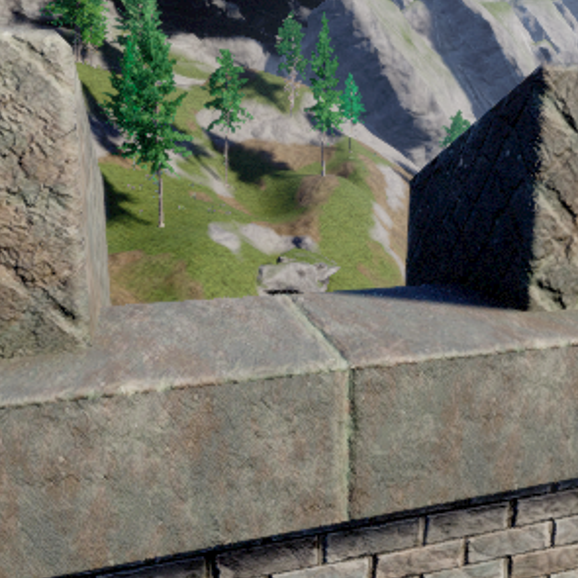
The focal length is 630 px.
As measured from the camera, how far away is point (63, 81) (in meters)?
1.94

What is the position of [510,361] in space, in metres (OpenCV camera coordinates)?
(0.76, 0.24, 2.08)

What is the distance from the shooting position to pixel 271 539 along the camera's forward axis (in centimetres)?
218

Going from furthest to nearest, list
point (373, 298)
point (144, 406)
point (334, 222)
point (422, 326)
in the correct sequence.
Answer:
1. point (334, 222)
2. point (373, 298)
3. point (422, 326)
4. point (144, 406)

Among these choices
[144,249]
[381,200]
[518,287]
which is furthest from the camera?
[381,200]

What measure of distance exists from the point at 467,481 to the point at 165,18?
8448 centimetres

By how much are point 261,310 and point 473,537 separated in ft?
3.90

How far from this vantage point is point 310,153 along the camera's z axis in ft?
245

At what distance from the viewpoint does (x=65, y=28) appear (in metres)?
70.1

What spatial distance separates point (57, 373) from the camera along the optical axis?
1.94 metres

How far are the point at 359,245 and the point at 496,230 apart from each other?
57040mm

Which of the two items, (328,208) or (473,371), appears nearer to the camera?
(473,371)

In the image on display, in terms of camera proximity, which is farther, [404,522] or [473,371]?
[404,522]

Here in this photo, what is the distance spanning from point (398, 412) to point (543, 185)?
108 cm

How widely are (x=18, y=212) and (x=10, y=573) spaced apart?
1.02 metres

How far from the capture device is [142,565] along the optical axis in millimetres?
2101

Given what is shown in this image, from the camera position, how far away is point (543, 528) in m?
2.41

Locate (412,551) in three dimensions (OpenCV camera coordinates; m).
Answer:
(0.46, 0.95, 2.31)

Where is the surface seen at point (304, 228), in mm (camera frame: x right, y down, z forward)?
(1694, -5736, 58115)

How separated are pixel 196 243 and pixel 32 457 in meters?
47.4

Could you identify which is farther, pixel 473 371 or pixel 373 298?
pixel 373 298

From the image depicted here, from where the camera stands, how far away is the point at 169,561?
2116mm

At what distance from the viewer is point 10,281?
2.03 m
